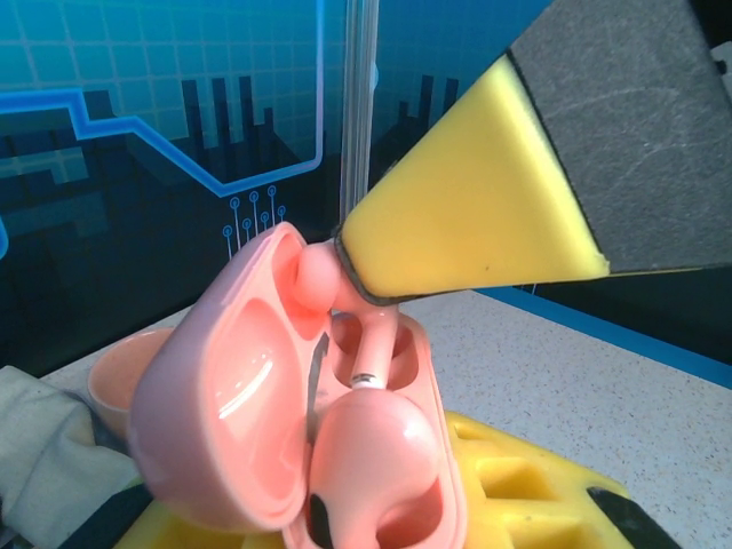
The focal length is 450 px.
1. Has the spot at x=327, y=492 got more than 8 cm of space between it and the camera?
No
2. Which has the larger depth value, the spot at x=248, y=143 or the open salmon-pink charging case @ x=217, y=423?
The spot at x=248, y=143
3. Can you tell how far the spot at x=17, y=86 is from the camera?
40 cm
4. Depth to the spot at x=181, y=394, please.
5 cm
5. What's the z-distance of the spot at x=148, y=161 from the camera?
53 cm
